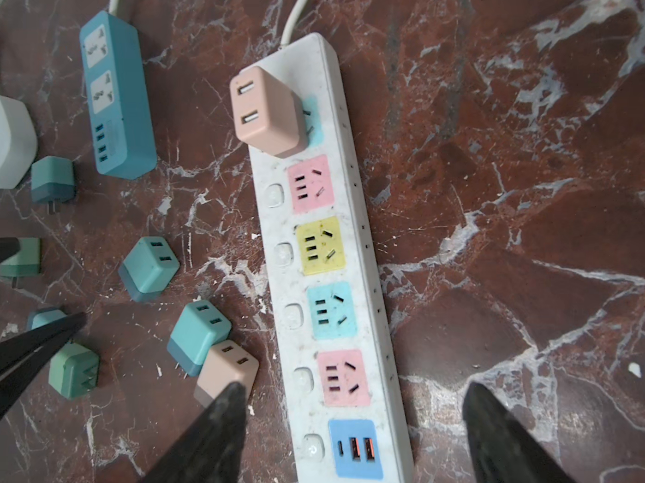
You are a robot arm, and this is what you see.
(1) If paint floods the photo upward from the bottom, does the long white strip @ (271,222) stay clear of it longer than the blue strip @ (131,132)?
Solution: no
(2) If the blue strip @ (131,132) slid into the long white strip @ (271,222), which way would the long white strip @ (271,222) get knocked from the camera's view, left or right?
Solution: right
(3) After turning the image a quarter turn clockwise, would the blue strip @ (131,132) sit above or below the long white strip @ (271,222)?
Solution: above
